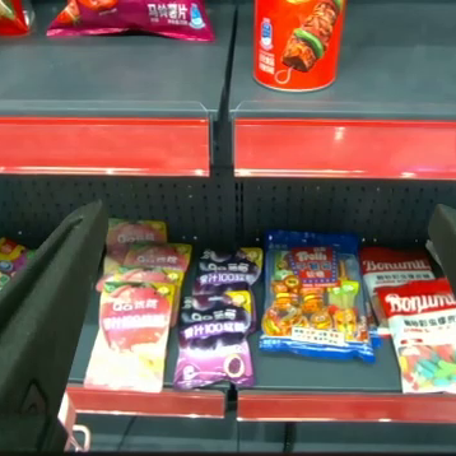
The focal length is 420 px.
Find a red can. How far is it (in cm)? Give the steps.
Location: (298, 24)
Endpoints: (254, 45), (339, 45)
Size in pixels = 339 - 254 = 85 px
True size ≈ 6.2 cm
Distance from the camera = focal length · true size / size in pixels = 420 · 6.2 / 85 = 30.6 cm
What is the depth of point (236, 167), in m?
0.29
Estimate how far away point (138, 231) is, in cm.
74.2
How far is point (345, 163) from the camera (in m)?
0.28
